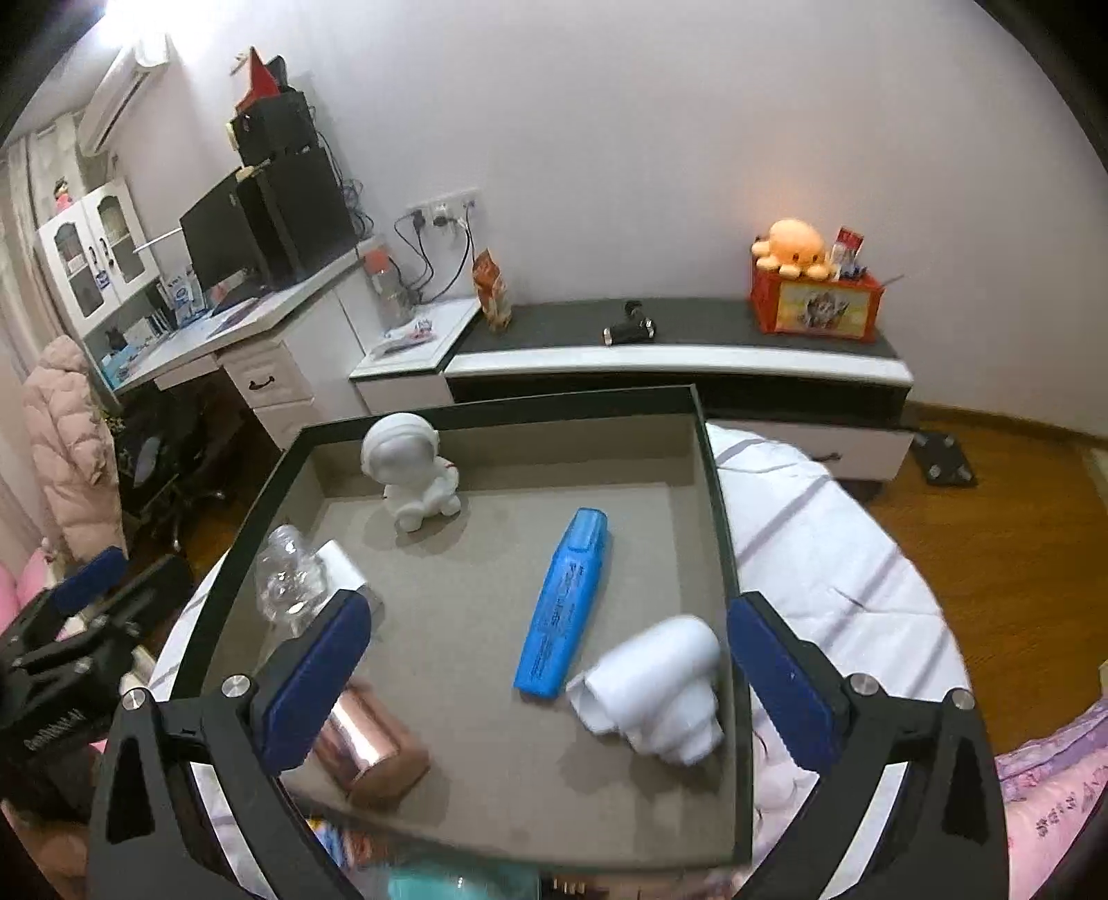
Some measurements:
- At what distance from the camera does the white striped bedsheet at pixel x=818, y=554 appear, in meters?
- 0.198 m
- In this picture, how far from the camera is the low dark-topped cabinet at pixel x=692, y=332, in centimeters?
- 96.0 cm
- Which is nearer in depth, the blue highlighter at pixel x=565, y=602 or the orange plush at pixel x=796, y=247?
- the blue highlighter
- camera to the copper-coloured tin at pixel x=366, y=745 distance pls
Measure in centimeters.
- 13.6 cm
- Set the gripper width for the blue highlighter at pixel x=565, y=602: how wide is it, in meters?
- 0.027 m
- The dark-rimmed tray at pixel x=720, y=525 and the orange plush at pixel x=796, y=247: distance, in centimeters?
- 92.2 cm
